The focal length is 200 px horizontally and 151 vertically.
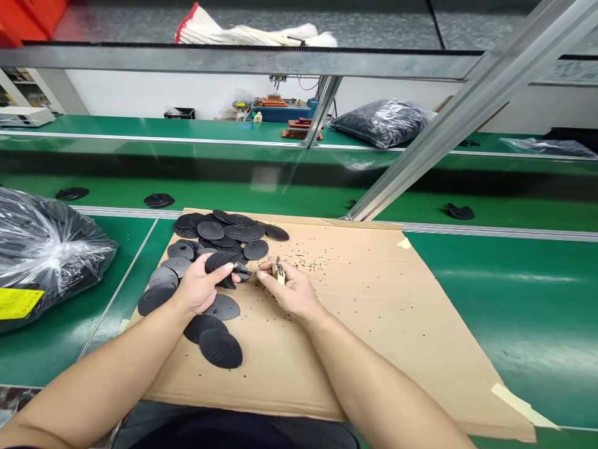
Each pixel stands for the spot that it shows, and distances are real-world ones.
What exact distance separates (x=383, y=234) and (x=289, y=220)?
0.229 meters

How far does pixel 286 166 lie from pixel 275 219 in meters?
1.185

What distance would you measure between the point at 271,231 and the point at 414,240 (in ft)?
1.115

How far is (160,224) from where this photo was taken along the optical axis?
413mm

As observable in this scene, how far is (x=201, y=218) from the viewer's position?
436 mm

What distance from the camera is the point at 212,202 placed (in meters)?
0.987

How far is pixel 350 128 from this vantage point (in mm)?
1125

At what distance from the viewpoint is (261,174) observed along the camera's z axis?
1.542 metres

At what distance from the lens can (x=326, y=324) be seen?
0.296 meters

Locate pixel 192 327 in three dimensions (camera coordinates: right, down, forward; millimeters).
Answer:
(-163, 218, 275)

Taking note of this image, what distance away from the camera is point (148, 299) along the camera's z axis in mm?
275

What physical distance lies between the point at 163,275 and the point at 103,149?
87.0 centimetres

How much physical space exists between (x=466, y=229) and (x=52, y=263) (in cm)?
78.0

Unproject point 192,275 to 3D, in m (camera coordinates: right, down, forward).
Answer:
(-0.155, 0.102, 0.262)

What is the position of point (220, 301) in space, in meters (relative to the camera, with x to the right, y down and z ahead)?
(-0.136, 0.184, 0.327)

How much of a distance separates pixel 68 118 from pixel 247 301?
10.084 feet

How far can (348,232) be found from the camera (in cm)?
55.1

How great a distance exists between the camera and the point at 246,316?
1.062 ft
